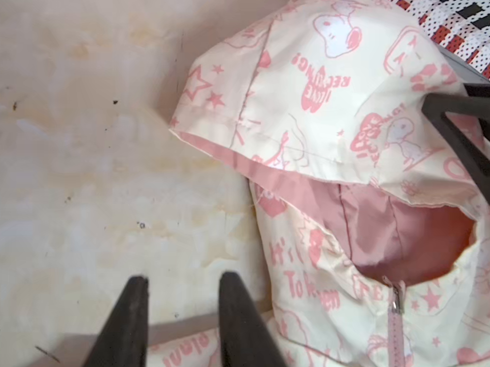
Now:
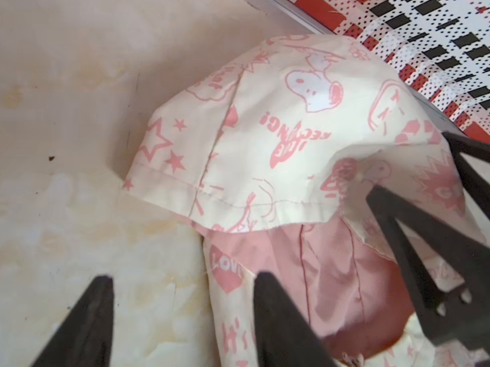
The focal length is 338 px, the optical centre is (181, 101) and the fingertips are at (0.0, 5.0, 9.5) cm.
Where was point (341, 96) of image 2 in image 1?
[358, 42]
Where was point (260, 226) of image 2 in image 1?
[294, 166]
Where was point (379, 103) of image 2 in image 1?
[397, 47]
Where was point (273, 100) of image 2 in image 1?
[303, 42]
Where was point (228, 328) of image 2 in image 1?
[275, 245]
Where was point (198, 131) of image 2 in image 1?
[235, 73]
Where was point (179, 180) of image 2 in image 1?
[220, 114]
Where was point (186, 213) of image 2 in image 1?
[227, 144]
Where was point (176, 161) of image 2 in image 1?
[216, 99]
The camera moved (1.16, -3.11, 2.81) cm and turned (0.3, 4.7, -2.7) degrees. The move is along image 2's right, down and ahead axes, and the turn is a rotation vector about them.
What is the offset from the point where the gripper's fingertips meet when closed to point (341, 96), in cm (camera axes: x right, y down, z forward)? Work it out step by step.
Same point in image 1: (358, 42)
Lens distortion: small, but non-square pixels can throw off triangulation
Estimated depth ≈ 20.5 cm
Right of the camera = (x - centre x) × depth / focal length = (341 - 181) × 20.5 / 338 = 9.7 cm
Down from the camera = (y - centre y) × depth / focal length = (96 - 101) × 20.5 / 338 = -0.3 cm
From the fingertips = (right, down, depth) - fingertips = (9.7, -0.3, 20.5) - (0.0, 5.0, 9.5) = (9.7, -5.3, 11.0) cm
Is that point where the fingertips would close? no
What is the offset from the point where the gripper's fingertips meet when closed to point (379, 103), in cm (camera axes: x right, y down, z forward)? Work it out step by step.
Same point in image 1: (397, 47)
Lens distortion: small, but non-square pixels can throw off triangulation
Estimated depth ≈ 21.2 cm
Right of the camera = (x - centre x) × depth / focal length = (379 - 181) × 21.2 / 338 = 12.4 cm
Down from the camera = (y - centre y) × depth / focal length = (103 - 101) × 21.2 / 338 = 0.1 cm
From the fingertips = (right, down, depth) - fingertips = (12.4, 0.1, 21.2) - (0.0, 5.0, 9.5) = (12.4, -4.9, 11.7) cm
Is that point where the fingertips would close? no
